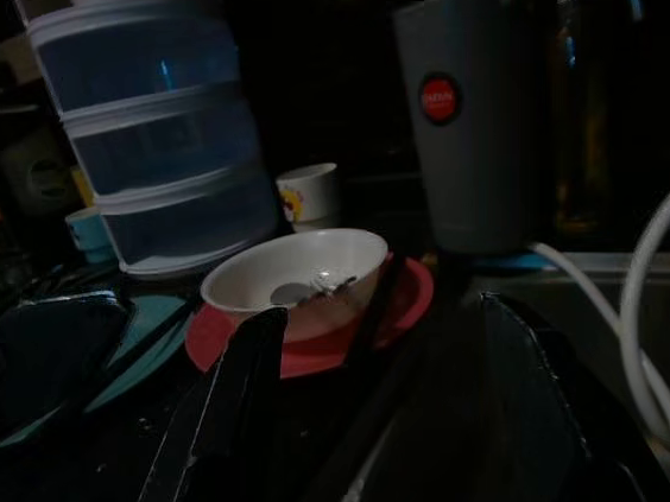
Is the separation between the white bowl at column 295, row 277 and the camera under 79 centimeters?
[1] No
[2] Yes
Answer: 2
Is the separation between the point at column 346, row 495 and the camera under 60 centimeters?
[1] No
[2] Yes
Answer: 2
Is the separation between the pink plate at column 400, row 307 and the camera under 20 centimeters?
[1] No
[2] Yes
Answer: 1
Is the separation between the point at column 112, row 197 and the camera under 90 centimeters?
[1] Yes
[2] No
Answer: 1
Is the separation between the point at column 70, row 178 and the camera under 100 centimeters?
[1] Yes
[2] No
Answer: 1
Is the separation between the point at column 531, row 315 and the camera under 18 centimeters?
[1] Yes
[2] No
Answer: 1
